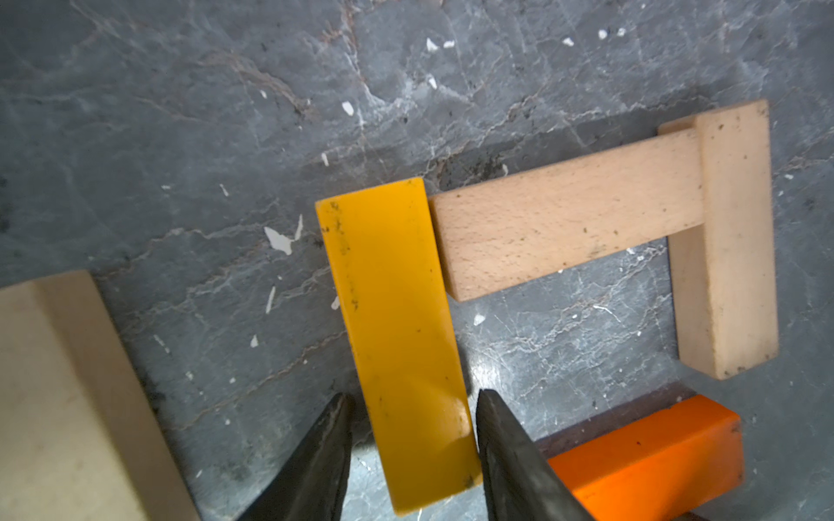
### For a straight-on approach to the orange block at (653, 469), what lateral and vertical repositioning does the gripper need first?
right by 83 mm / down by 23 mm

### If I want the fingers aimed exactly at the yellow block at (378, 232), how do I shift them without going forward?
left by 10 mm / up by 57 mm

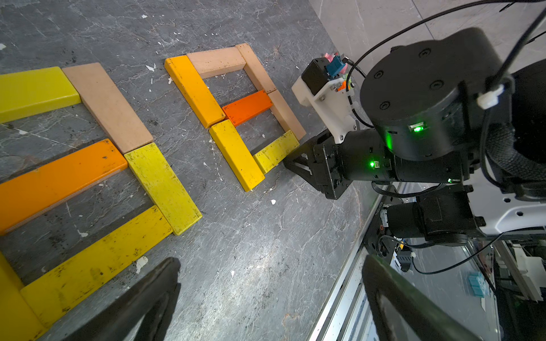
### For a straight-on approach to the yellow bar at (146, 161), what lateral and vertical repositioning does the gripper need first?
left by 123 mm / up by 4 mm

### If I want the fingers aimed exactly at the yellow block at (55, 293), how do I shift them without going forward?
left by 150 mm / down by 48 mm

